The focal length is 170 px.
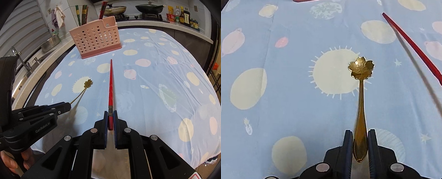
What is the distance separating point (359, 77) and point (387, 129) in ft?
0.204

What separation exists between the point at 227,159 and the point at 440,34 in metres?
0.327

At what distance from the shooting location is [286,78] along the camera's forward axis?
0.607ft

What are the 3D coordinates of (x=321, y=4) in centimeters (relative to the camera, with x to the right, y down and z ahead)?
(-2.1, -14.0, 25.7)

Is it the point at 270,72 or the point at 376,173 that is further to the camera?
the point at 270,72

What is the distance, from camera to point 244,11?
0.263 metres

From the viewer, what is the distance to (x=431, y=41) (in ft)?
0.687

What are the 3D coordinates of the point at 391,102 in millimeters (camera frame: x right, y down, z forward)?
(60, 13, 165)

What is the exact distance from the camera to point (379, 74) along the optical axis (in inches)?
7.19

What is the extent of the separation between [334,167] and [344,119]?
0.076 meters

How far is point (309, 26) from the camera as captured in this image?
228mm

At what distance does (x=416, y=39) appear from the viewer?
0.695ft

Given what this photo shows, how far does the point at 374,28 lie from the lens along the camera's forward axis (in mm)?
222

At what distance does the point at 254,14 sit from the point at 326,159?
27.0cm

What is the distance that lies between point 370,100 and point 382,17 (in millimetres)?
145

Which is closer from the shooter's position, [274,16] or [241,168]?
[241,168]

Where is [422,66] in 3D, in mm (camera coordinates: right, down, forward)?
(110, -30, 187)

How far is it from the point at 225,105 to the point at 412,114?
0.672ft

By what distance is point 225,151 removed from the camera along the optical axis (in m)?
0.144

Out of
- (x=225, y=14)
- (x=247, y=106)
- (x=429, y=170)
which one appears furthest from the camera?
(x=225, y=14)

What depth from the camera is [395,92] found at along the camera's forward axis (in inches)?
6.70

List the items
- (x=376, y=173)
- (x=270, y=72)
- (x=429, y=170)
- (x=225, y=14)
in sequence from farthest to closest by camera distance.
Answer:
(x=225, y=14) → (x=270, y=72) → (x=429, y=170) → (x=376, y=173)
